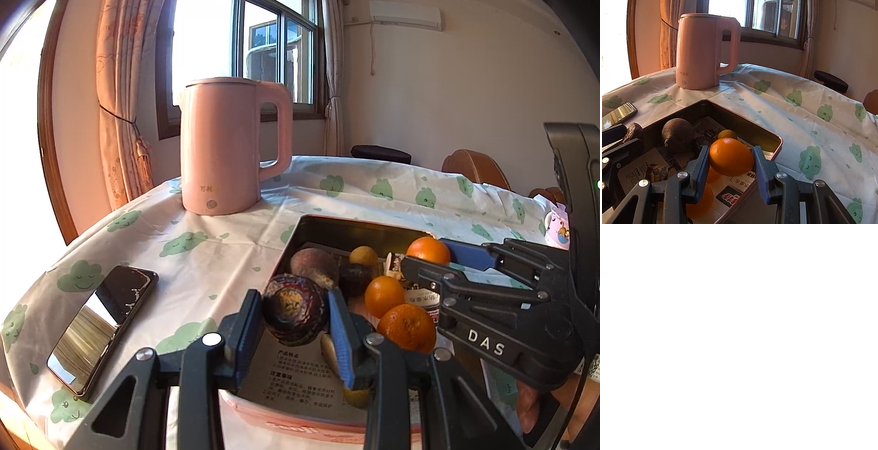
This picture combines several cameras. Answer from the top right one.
Prompt: whats closer to the camera the tin @ x=707, y=104 or the spot at x=773, y=136
Response: the spot at x=773, y=136

Prompt: what is distance of the spot at x=636, y=51 to the camera
No need to be exact.
Response: about 67 centimeters

Prompt: What's the camera-distance offset of the spot at x=804, y=45 beyond the spot at x=746, y=134? No need to be exact.
Response: about 165 centimeters

Prompt: please estimate depth for the spot at x=761, y=13
No need to be exact.
Response: about 127 centimeters

Prompt: how far away is the spot at x=765, y=47 from the camera in this shot
No need to be exact.
Response: about 142 centimeters

Prompt: Q: distance between the tin @ x=707, y=104 and the spot at x=765, y=47? No need to be exact.
Response: about 145 centimeters

